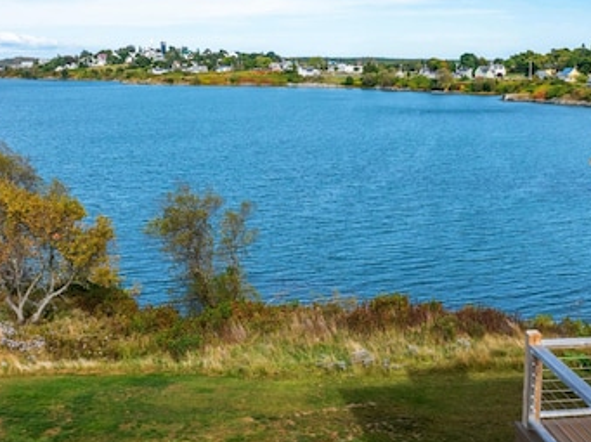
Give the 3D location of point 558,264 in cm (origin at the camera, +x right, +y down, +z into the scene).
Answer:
(1295, 214, 3936)

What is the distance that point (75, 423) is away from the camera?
1573 centimetres

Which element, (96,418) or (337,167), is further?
(337,167)

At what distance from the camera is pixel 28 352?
22.0 m

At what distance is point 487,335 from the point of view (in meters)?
22.0

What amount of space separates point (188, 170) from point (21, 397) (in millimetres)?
53480

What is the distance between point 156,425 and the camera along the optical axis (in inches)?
613

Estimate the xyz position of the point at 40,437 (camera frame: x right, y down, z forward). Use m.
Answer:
(-4.55, 3.89, 15.08)

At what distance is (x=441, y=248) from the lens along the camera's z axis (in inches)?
1670

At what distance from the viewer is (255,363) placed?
19.3m

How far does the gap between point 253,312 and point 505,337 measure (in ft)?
24.7

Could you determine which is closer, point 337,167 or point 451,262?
point 451,262

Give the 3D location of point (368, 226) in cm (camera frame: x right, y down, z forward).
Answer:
(425, 31, 4744)

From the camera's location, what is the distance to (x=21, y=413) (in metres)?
16.3

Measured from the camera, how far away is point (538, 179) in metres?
65.0

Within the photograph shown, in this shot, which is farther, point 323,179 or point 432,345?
point 323,179

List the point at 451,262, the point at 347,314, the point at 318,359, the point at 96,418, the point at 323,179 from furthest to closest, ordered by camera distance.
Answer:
the point at 323,179
the point at 451,262
the point at 347,314
the point at 318,359
the point at 96,418

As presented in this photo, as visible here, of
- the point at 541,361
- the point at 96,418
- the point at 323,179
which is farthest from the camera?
the point at 323,179

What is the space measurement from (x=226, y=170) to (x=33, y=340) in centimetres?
4765

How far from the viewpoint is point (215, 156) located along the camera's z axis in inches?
3143

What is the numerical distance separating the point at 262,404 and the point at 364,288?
19.7 metres

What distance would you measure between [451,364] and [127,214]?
3505 centimetres

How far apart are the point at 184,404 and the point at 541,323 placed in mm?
13235
